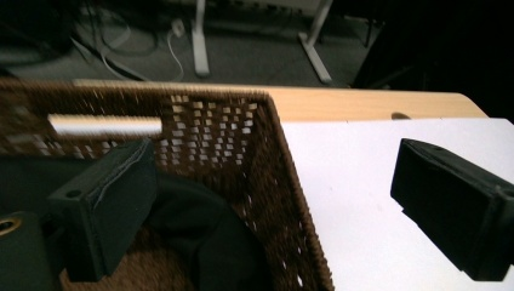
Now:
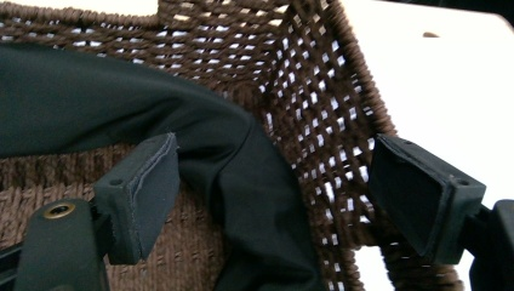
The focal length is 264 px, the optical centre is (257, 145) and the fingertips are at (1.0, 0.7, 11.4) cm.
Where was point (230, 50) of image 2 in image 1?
[216, 150]
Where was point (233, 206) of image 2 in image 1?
[205, 274]
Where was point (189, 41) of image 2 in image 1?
[184, 146]
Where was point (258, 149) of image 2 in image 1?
[229, 228]
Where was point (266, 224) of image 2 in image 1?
[230, 288]
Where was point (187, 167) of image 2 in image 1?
[176, 243]
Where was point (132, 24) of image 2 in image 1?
[145, 139]
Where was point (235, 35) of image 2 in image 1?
[218, 140]
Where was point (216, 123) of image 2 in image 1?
[196, 209]
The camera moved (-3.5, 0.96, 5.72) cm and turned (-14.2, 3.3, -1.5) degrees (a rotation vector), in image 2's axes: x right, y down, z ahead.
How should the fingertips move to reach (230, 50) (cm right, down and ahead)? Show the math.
Match in image 1: (216, 150)
Lens distortion: small
With the camera's turn undone = (216, 150) rotated by (14.2, -3.3, 1.5) degrees = (200, 82)
Parallax in y = 82 − 50 = 32 px
Pixels from centre = 82 − 145 = -63 px
Depth = (focal length × move down − pixels from centre × move ahead) ÷ parallax = (264 × 0.96 − (-63) × 5.72) ÷ 32 = (253.44 − (-360.36)) ÷ 32 = 613.8 ÷ 32 = 19.2 cm
Right of the camera = (x − centre x) × depth ÷ focal length = (230 − 257) × 19.2 ÷ 264 = -2.0 cm
Down from the camera = (y − centre y) × depth ÷ focal length = (50 − 145) × 19.2 ÷ 264 = -6.9 cm
Offset = (right, down, depth) − fingertips = (-2.0, -6.9, 19.2) − (1.0, 0.7, 11.4) = (-3.0, -7.6, 7.8) cm
Between the fingers? no
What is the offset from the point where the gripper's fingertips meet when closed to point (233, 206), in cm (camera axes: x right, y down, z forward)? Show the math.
Match in image 1: (205, 274)
Lens distortion: small
With the camera's turn undone = (205, 274) rotated by (14.2, -3.3, 1.5) degrees = (192, 200)
Parallax in x = 192 − 233 = -41 px
Pixels from centre = 192 − 257 = -65 px
Depth = (focal length × move right − pixels from centre × move ahead) ÷ parallax = (264 × (-3.5) − (-65) × 5.72) ÷ (-41) = (-924 − (-371.8)) ÷ (-41) = -552.2 ÷ (-41) = 13.5 cm
Right of the camera = (x − centre x) × depth ÷ focal length = (233 − 257) × 13.5 ÷ 264 = -1.2 cm
Down from the camera = (y − centre y) × depth ÷ focal length = (206 − 145) × 13.5 ÷ 264 = 3.1 cm
Offset = (right, down, depth) − fingertips = (-1.2, 3.1, 13.5) − (1.0, 0.7, 11.4) = (-2.2, 2.4, 2.1) cm
Between the fingers? no
